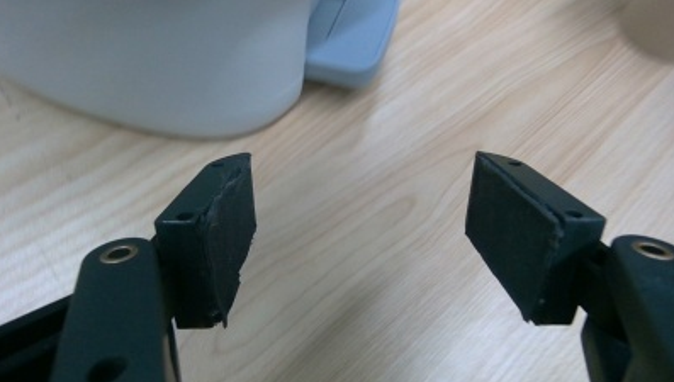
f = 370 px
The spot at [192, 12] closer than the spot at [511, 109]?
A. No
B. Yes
B. Yes
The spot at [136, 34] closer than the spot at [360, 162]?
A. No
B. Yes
B. Yes
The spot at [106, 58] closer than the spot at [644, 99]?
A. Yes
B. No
A. Yes
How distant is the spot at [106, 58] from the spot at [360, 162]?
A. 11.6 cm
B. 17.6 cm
A. 11.6 cm
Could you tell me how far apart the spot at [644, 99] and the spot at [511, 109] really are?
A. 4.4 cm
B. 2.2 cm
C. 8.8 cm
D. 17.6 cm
C. 8.8 cm
